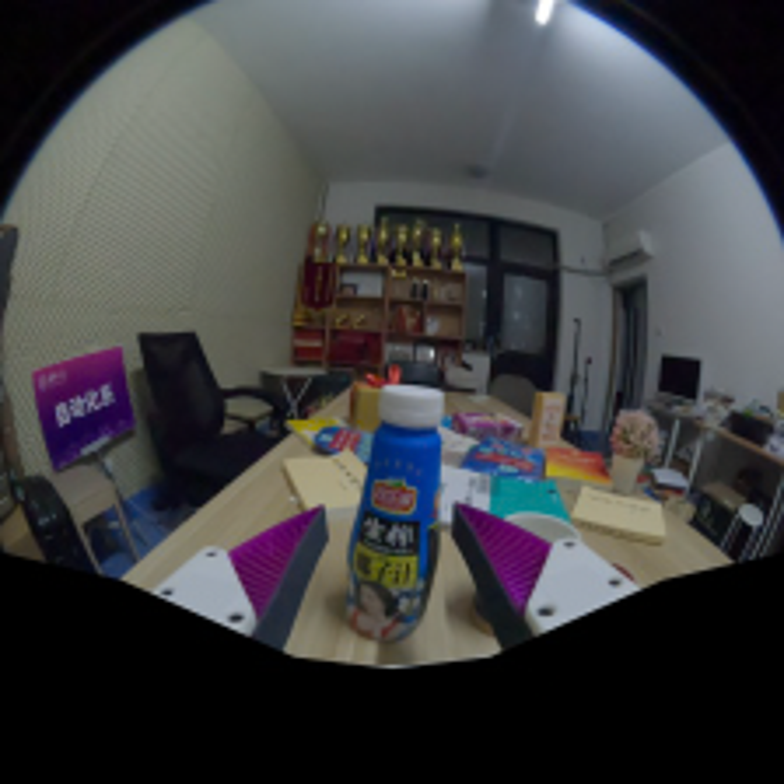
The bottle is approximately 0.05m in width.
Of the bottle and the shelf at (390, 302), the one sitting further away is the shelf.
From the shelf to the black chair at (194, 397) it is 2.29m.
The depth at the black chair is 1.26m.
